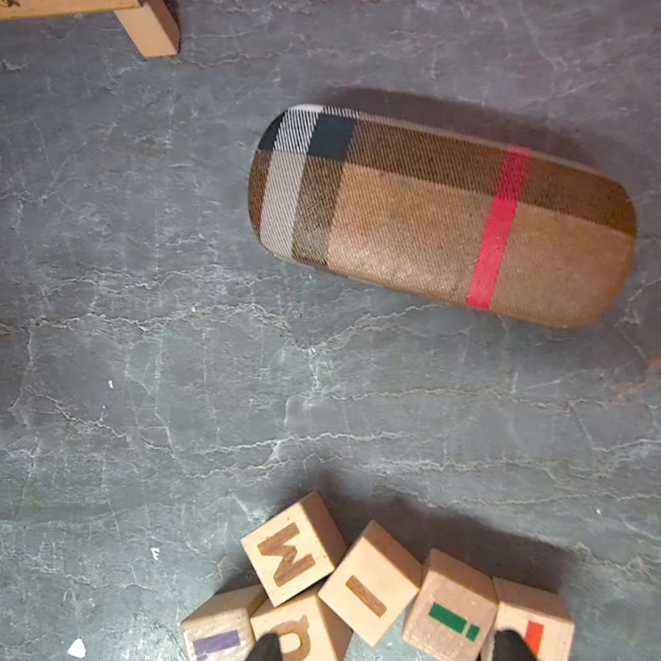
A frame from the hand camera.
[request] From where this photo was taken, how far away is the brown case?
A. 44.8 inches
B. 7.5 inches
C. 24.7 inches
D. 13.6 inches
[reply] B. 7.5 inches
